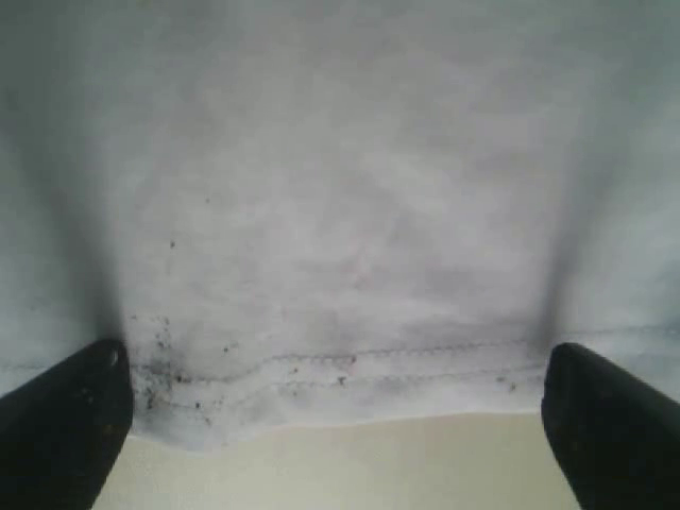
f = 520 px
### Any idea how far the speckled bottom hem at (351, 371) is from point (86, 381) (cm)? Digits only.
5.9

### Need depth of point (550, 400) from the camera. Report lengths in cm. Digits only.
11.9

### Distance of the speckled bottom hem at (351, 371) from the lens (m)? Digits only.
0.129

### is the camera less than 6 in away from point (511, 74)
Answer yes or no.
yes

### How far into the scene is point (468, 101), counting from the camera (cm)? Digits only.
11.1

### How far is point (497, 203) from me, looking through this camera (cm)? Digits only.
11.9

